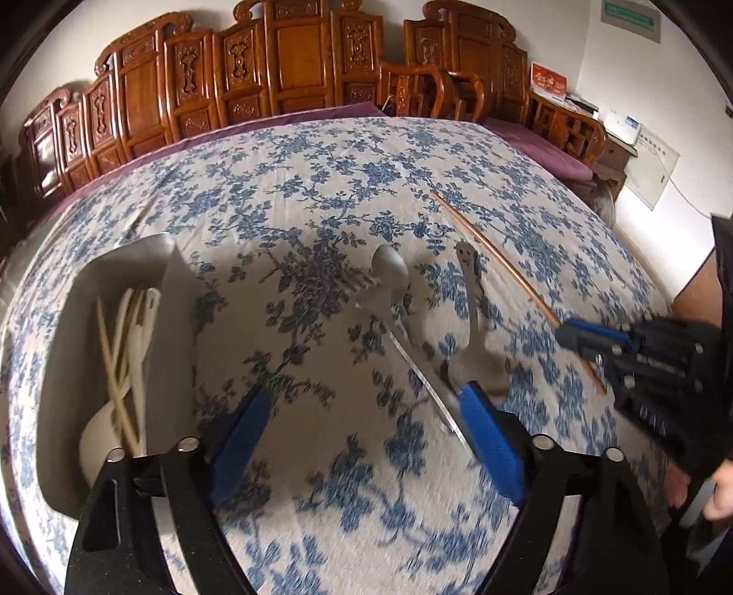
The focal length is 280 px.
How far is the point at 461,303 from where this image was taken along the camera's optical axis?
21.2cm

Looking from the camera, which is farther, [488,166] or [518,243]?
[488,166]

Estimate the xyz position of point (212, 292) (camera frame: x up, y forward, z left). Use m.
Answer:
(0.016, 0.209, 0.127)

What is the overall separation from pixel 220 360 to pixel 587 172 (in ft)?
4.196

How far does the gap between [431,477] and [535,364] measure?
11.3cm

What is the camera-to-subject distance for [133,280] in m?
0.190

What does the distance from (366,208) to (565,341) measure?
22.5 cm

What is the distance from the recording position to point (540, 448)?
6.6 cm

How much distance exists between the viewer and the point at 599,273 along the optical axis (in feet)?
0.816

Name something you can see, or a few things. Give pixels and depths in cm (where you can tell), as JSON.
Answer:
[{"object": "white tray", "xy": [64, 366]}, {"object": "blurred table knife", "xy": [419, 371], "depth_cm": 17.7}]

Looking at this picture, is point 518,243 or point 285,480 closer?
point 285,480

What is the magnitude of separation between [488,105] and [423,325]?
75.6 centimetres

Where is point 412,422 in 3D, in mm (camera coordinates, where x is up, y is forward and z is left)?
(-66, 157, -28)

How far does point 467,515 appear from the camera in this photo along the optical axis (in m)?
0.122

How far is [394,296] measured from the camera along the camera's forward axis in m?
0.211

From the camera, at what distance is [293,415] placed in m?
0.157

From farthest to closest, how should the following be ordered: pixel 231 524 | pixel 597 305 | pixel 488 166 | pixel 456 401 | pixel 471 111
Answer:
pixel 471 111 → pixel 488 166 → pixel 597 305 → pixel 456 401 → pixel 231 524

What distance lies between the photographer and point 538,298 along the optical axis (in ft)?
0.707
